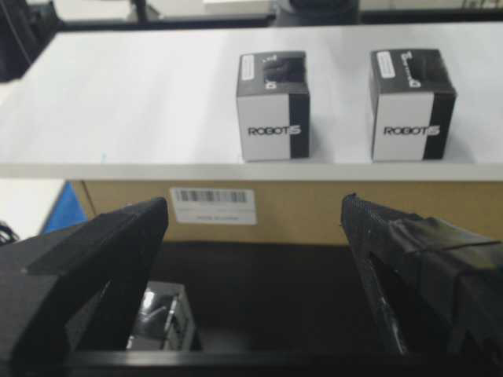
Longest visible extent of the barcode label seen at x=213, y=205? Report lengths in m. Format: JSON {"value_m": 0.071}
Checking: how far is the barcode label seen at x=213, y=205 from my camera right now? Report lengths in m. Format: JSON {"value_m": 0.426}
